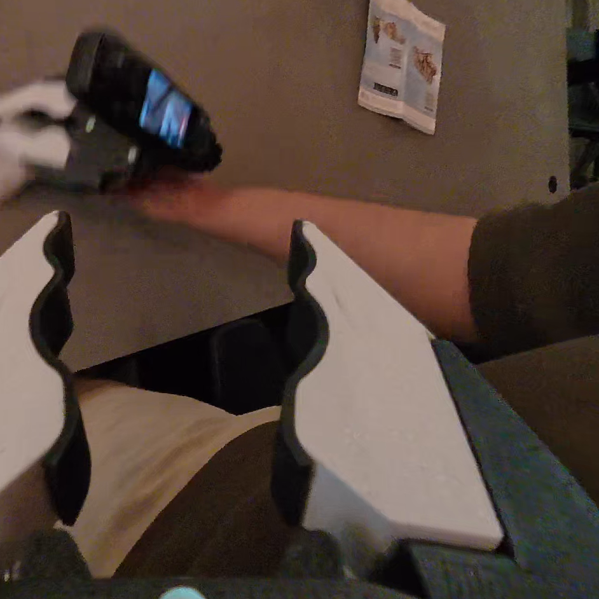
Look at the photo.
what is distance of the surface at (238, 215) to the camera
[centimetres] 39.9 centimeters.
Depth estimate for the surface at (388, 51), please. [centimetres] 71.8 centimeters.
What is the direct line distance between the surface at (131, 189) and the surface at (17, 374)? [centimetres] 34.2 centimeters.
Depth to the surface at (131, 189), please. [centimetres] 38.9 centimeters.
For this image, is the camera closer to the surface at (275, 68) or not, when compared with the surface at (510, 472)? No.
